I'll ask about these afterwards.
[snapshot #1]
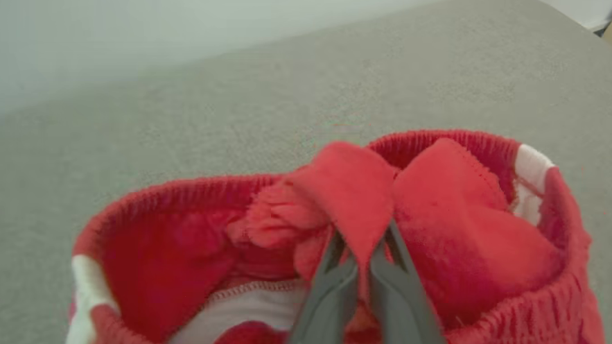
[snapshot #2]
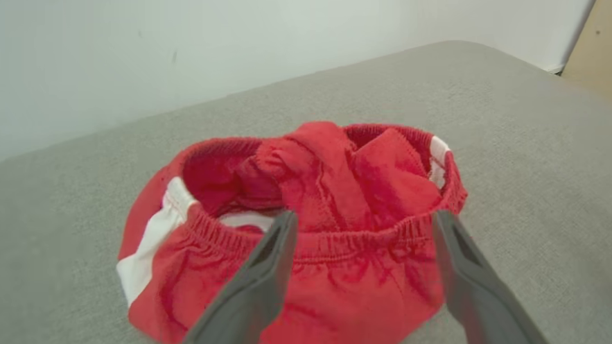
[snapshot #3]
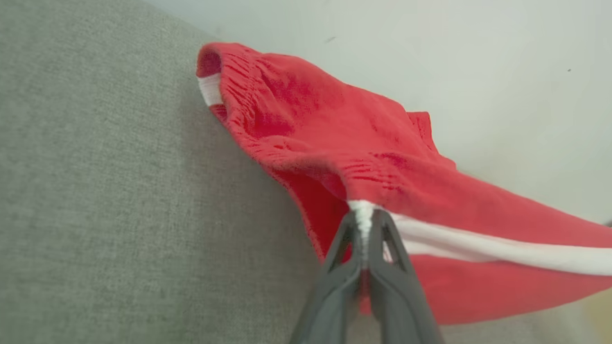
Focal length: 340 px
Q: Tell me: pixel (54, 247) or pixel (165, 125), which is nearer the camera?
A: pixel (54, 247)
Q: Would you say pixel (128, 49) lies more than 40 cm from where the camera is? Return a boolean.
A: False
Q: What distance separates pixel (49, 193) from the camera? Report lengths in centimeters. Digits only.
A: 14.4
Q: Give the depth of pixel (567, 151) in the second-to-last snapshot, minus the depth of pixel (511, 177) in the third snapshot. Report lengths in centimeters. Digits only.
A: -44.2
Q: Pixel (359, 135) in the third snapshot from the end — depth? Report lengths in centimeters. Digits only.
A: 23.3
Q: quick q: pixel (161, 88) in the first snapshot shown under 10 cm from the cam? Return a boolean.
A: False
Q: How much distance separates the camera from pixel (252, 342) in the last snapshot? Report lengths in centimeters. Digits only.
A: 14.8
